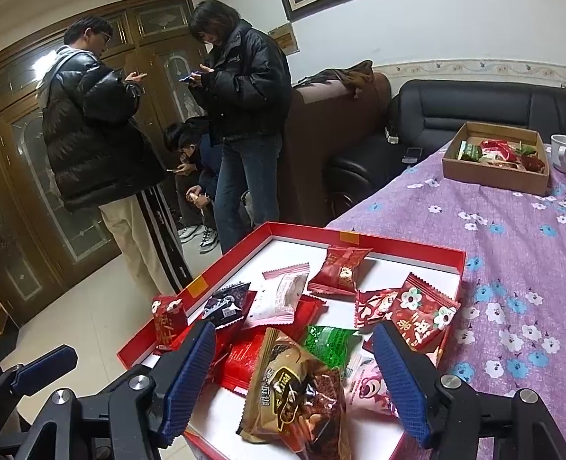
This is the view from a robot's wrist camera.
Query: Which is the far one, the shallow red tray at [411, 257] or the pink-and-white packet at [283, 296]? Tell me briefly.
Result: Probably the shallow red tray.
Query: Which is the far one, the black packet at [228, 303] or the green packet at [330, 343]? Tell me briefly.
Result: Probably the black packet.
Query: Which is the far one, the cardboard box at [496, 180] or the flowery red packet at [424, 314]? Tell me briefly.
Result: Probably the cardboard box.
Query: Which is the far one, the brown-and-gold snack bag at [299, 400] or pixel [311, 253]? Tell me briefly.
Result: Probably pixel [311, 253].
